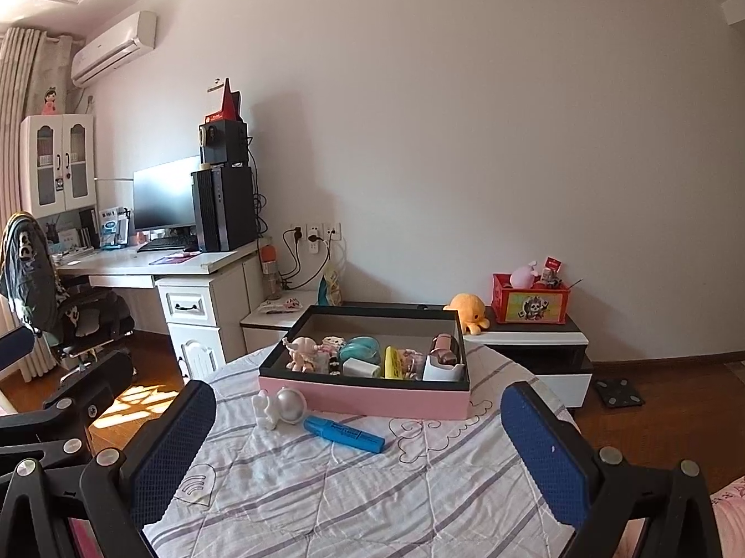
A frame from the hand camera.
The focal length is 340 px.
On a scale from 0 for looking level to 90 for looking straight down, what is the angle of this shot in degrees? 17 deg
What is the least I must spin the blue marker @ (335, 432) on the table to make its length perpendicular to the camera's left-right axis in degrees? 69 deg
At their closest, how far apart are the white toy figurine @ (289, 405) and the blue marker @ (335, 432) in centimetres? 1.4 centimeters
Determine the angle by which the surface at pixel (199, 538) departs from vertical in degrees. 90 deg
